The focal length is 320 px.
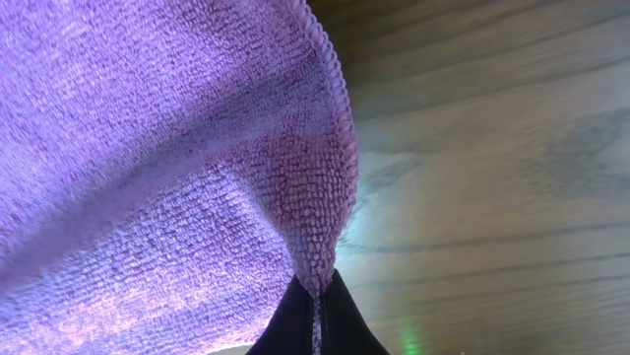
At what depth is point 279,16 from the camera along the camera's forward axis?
0.091 meters

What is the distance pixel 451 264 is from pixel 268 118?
10.9 cm

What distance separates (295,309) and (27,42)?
110 mm

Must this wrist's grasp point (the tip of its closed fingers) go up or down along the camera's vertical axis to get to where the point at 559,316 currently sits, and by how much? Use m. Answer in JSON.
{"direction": "down", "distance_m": 0.039}

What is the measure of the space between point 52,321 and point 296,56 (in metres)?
0.150

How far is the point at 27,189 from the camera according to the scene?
0.117 meters

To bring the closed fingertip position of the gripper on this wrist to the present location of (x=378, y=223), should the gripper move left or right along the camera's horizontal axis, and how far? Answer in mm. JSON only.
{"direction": "right", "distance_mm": 28}

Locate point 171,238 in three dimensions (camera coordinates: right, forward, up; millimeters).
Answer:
(-54, 122, -24)

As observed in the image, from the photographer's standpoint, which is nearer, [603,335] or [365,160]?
[365,160]

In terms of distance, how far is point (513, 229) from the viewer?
0.136 metres

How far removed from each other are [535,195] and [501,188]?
1.5cm

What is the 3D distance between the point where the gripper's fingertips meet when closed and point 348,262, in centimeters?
5.8

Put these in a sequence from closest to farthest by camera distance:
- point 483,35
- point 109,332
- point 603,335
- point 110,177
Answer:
point 483,35, point 110,177, point 109,332, point 603,335

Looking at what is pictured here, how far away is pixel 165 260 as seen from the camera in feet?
0.415

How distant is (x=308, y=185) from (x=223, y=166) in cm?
3.2

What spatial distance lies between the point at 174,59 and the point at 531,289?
18.6 centimetres

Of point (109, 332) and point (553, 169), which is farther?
point (109, 332)

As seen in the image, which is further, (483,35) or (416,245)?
(416,245)

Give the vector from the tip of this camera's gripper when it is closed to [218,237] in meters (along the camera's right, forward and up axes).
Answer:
(-0.036, 0.027, 0.012)

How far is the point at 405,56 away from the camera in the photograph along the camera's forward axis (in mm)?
100

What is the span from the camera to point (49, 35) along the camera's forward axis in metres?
0.095

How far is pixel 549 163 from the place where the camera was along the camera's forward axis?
118 millimetres

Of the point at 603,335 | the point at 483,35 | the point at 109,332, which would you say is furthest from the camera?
the point at 603,335

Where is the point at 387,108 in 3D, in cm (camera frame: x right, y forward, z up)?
(2.6, 10.9, 2.3)

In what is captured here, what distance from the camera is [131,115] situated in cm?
10.6

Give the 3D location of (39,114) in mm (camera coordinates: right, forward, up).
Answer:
(-90, 105, 20)

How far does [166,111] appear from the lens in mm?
106
